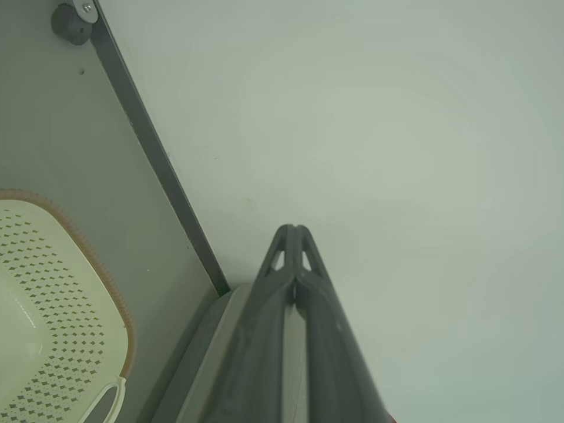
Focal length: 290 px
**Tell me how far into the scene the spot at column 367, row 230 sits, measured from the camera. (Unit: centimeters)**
69 cm

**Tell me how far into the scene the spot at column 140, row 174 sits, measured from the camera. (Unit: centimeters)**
68 cm

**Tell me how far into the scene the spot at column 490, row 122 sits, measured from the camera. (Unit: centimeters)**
51 cm

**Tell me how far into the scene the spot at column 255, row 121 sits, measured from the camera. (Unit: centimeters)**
61 cm

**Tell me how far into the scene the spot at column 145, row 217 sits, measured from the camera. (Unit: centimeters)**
68 cm

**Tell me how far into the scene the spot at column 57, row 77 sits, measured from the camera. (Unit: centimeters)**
51 cm

